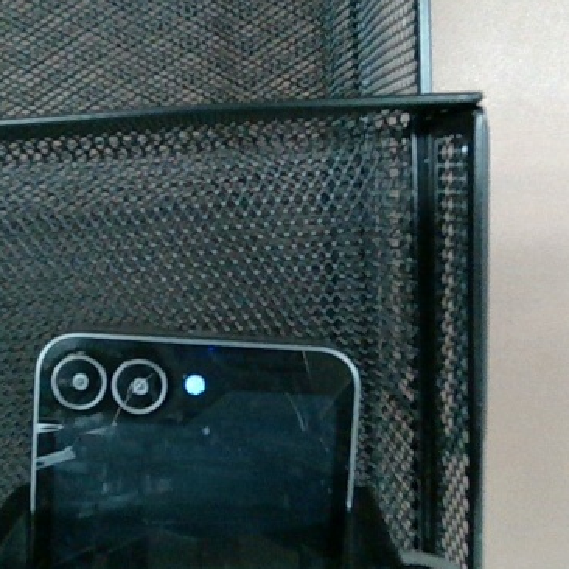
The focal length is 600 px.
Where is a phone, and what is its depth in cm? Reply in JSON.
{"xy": [190, 499], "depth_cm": 14.3}
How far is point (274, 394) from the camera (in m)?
0.14
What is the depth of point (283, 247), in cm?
27.6
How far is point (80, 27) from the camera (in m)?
0.26
